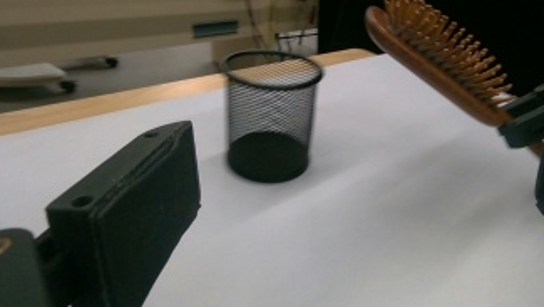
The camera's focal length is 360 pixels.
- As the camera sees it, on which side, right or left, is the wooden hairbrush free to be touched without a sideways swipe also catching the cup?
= right
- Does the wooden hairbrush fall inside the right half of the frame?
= yes
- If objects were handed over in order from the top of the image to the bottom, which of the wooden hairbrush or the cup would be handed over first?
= the wooden hairbrush
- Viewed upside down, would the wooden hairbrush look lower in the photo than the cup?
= yes
